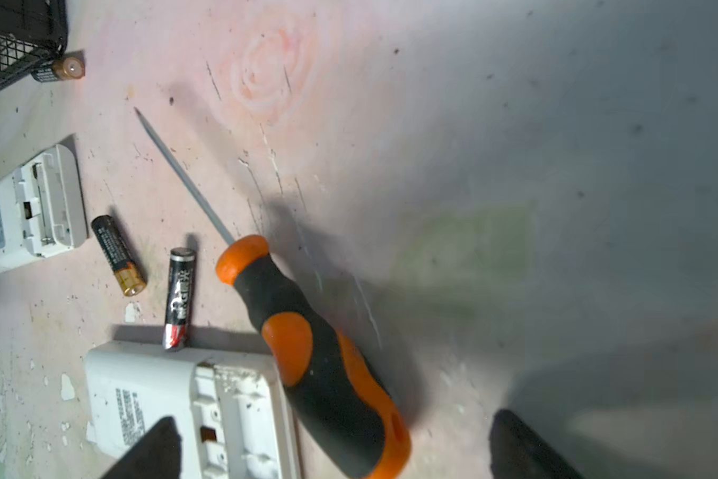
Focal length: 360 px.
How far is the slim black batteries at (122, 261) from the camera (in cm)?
18.8
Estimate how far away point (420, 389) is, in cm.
10.9
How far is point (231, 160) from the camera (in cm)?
14.4
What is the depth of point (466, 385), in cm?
10.2
